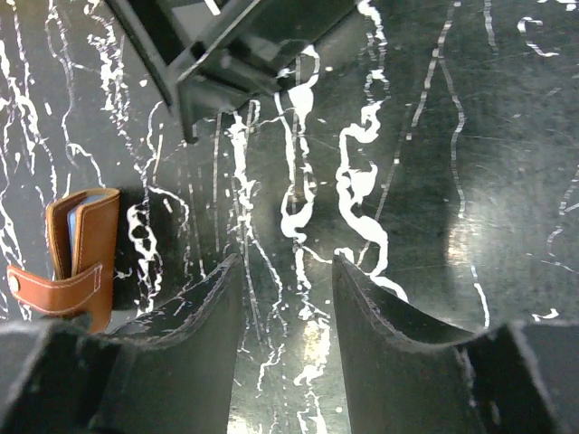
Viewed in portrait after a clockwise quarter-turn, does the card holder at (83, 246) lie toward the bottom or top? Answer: top
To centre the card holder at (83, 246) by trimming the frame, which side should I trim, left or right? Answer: right
